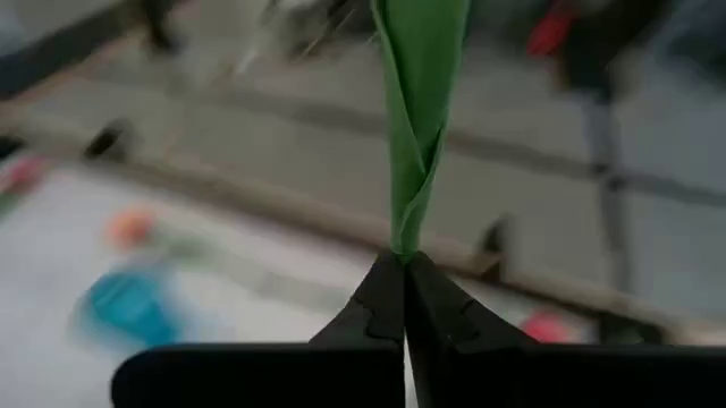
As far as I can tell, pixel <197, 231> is 0.5 m from the camera.
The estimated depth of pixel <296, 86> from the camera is 2.3 m.
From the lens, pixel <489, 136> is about 2.0 m away.
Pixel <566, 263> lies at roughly 1.5 m from the camera.
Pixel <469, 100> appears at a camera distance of 2.3 m.
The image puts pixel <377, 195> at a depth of 1.7 m.
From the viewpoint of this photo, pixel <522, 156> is 1.9 m away.
